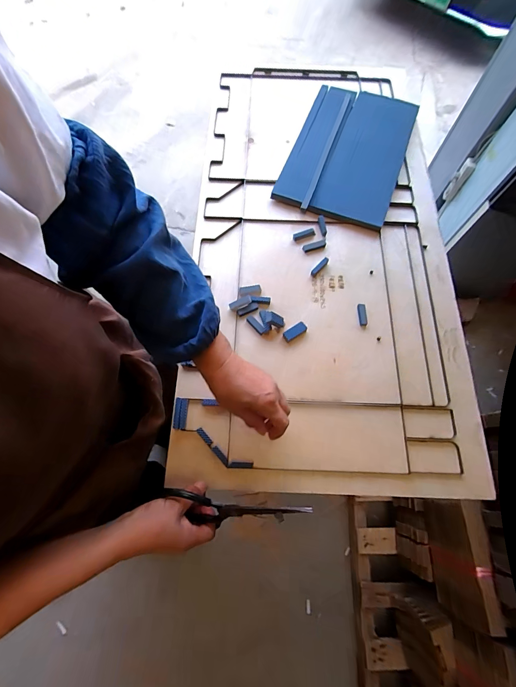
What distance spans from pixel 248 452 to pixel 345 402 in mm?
166

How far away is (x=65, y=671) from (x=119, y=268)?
4.694 feet

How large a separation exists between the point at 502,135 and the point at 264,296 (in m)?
1.210

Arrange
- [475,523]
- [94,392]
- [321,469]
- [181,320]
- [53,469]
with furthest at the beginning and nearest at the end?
1. [475,523]
2. [321,469]
3. [181,320]
4. [94,392]
5. [53,469]

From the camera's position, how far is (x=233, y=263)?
593 mm

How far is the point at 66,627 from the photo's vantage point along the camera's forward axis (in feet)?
3.482

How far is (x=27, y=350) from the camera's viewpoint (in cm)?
18.4

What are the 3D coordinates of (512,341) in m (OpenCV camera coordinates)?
(1.113, -0.010, 1.367)

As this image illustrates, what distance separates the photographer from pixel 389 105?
2.373 feet

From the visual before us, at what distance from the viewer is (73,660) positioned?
3.412 ft

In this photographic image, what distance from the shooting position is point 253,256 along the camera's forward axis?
586 mm

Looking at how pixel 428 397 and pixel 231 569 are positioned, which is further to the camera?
pixel 231 569

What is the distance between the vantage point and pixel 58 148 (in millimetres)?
237

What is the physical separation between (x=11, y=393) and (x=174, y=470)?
1.042ft

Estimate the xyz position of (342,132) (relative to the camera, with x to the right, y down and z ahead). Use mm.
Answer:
(197, -494, 729)

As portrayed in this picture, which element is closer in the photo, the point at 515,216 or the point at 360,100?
the point at 360,100

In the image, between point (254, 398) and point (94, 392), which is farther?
point (254, 398)

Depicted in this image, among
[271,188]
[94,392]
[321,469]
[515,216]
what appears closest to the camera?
[94,392]

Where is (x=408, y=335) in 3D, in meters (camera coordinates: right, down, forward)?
(0.255, -0.014, 0.531)

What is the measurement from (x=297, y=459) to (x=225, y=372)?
183 mm

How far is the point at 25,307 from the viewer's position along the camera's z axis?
0.184m

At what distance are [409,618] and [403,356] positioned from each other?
2.895ft

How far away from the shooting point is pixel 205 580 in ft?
3.548
